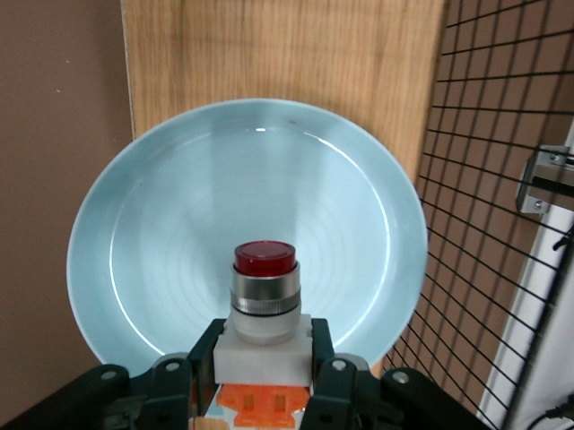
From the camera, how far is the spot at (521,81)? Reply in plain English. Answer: From the lens, the spot at (521,81) is about 36.2 cm away.
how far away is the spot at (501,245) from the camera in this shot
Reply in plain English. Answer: From the lens, the spot at (501,245) is about 43.1 cm away.
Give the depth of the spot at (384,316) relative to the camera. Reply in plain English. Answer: The spot at (384,316) has a depth from the camera of 21.1 cm.
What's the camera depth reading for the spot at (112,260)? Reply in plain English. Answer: The distance between the lens and the spot at (112,260) is 17.4 cm.
